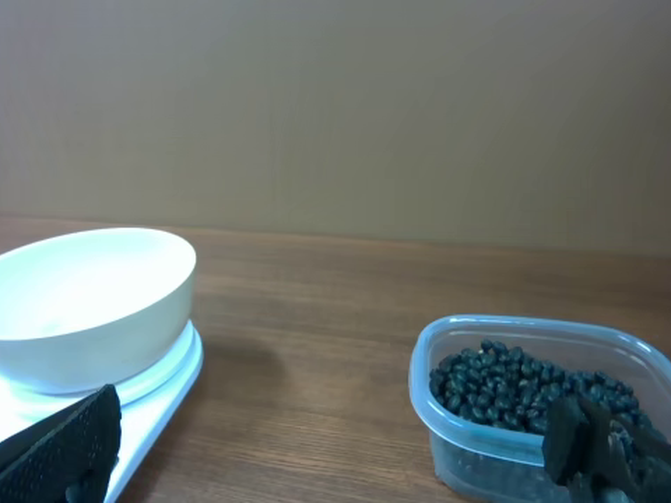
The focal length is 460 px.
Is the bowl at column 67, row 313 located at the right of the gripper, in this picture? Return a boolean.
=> false
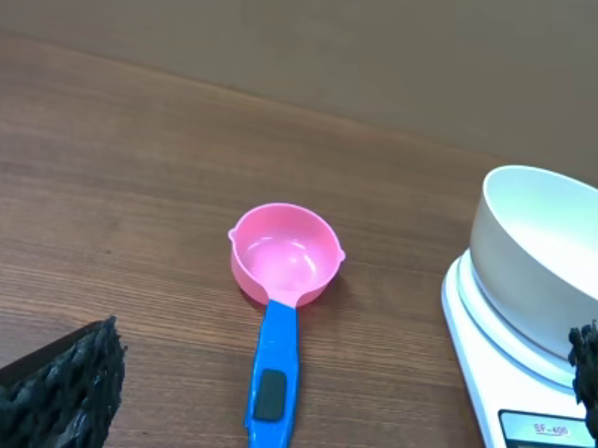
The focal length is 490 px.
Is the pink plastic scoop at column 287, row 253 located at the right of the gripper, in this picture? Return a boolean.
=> false
